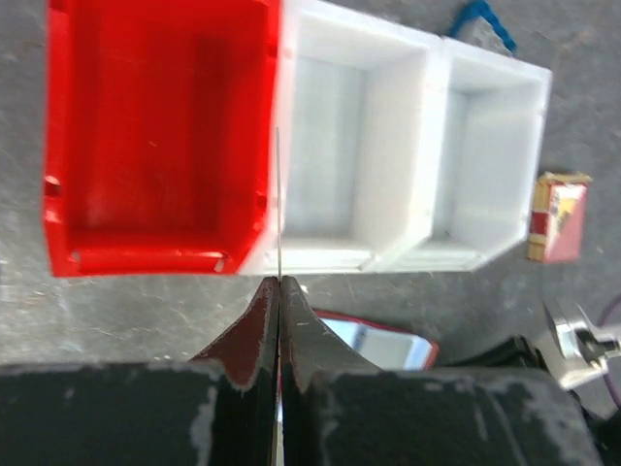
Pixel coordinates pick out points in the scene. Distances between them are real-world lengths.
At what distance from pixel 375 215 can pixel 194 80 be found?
0.173 metres

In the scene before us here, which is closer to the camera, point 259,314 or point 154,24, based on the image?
point 259,314

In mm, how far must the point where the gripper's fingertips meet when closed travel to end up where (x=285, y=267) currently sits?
164

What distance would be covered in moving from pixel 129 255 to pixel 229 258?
0.064m

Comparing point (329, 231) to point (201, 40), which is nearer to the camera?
point (201, 40)

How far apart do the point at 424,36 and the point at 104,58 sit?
21.7 cm

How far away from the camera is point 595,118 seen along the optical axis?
525 millimetres

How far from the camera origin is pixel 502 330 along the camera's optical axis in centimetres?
49.9

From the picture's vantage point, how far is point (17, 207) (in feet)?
0.844

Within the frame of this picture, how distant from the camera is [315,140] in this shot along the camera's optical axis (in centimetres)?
35.1

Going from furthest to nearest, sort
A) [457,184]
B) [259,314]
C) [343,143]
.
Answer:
1. [457,184]
2. [343,143]
3. [259,314]

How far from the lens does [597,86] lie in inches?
20.35

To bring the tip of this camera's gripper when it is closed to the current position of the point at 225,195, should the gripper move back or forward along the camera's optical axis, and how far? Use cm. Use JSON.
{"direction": "forward", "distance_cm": 15.1}

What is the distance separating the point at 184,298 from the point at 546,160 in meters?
0.427

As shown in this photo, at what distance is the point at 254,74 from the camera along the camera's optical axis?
256mm

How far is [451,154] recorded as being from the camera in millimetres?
410

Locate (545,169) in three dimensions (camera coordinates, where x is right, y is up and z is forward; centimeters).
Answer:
(26.8, 7.3, 49.4)

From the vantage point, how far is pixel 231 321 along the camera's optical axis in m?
0.338

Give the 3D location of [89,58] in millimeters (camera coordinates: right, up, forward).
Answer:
(-144, 113, 263)

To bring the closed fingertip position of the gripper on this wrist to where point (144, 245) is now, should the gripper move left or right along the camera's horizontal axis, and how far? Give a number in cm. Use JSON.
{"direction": "left", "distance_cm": 9.7}

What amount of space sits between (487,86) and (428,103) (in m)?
0.111

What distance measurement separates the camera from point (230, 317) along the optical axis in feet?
1.105

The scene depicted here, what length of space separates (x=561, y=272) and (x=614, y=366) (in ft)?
0.713

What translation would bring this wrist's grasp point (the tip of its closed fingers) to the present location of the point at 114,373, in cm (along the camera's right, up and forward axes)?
(-0.4, 0.8, -11.6)

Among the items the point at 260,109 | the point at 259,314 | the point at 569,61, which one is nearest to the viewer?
the point at 259,314

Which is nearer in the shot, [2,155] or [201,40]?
[2,155]

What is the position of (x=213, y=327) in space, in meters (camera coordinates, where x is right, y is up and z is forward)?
(-0.078, -0.076, 0.332)
